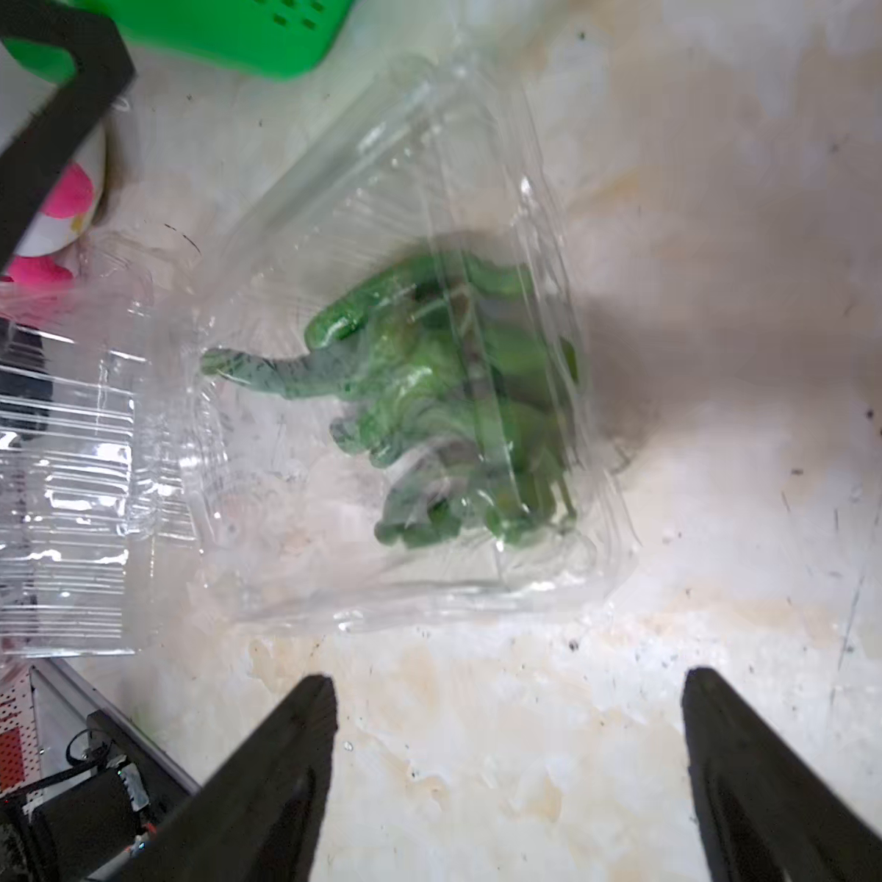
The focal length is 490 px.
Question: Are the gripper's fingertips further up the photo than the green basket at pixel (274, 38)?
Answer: No.

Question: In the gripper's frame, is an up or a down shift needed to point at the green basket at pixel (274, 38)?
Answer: Up.

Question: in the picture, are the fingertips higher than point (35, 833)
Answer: Yes.

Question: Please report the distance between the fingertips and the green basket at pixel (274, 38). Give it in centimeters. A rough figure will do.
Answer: 25 cm.

